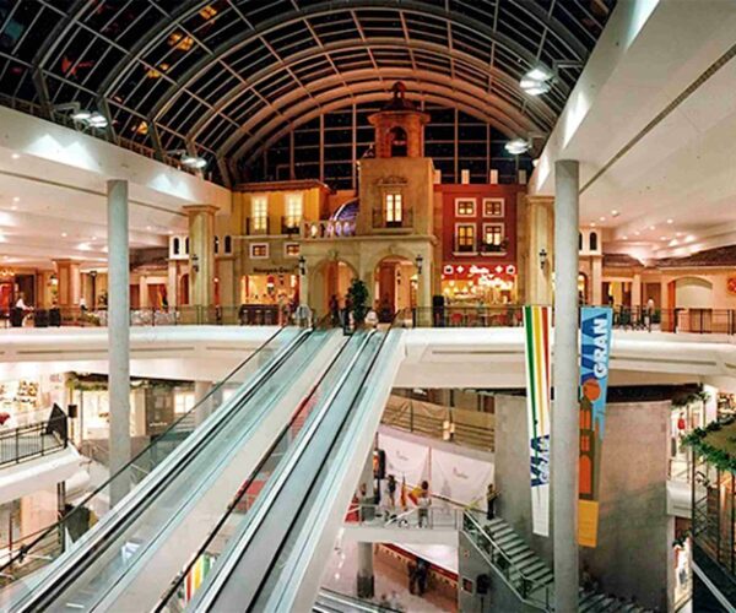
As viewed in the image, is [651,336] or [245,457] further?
[651,336]

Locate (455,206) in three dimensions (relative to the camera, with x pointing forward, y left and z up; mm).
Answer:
(28375, -3547, 4043)

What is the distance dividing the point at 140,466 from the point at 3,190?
12.5 metres

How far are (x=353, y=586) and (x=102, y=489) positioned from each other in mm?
13611

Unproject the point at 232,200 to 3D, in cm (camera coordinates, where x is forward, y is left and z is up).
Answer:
(2841, 549, 430)

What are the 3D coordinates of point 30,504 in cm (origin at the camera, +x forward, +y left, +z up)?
(2081, 1002, -588)

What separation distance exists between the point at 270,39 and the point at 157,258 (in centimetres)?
1580

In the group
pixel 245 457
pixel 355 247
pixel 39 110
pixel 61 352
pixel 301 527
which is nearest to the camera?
pixel 301 527

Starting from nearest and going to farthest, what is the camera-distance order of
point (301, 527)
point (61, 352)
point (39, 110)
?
point (301, 527)
point (39, 110)
point (61, 352)

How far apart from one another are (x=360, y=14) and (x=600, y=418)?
14.0 metres

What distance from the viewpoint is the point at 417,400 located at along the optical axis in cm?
2247

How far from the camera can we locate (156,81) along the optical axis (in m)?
19.6

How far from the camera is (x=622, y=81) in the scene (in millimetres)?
10023

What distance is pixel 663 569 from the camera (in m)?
17.4

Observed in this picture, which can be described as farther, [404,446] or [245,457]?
[404,446]

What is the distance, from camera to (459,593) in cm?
1784

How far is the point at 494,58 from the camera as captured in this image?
20688 mm

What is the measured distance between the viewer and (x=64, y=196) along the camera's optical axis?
2020cm

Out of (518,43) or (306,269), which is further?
(306,269)

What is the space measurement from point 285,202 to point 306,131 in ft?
12.1

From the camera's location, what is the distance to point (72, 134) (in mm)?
16422

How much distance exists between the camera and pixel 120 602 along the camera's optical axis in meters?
7.16

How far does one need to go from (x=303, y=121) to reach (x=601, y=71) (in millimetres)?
20514
